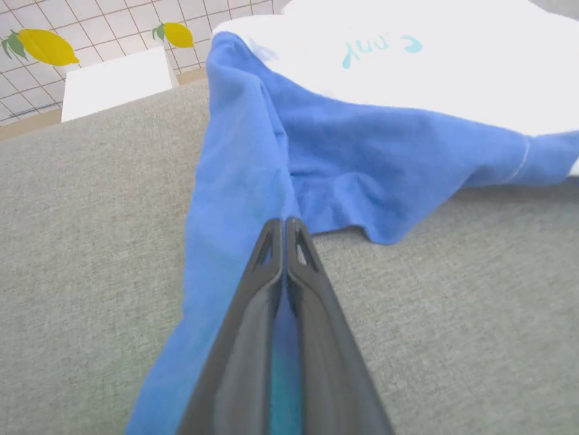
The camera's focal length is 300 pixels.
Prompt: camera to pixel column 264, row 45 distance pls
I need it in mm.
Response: From the viewpoint of this photo, pixel column 264, row 45 is 162 mm away.

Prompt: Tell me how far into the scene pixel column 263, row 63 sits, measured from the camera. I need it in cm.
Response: Pixel column 263, row 63 sits 16.2 cm from the camera.

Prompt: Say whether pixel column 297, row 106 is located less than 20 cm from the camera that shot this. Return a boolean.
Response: true

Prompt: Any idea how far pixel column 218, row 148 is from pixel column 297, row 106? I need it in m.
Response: Between pixel column 218, row 148 and pixel column 297, row 106, the distance is 0.050 m.

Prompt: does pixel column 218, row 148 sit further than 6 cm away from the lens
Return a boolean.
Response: true

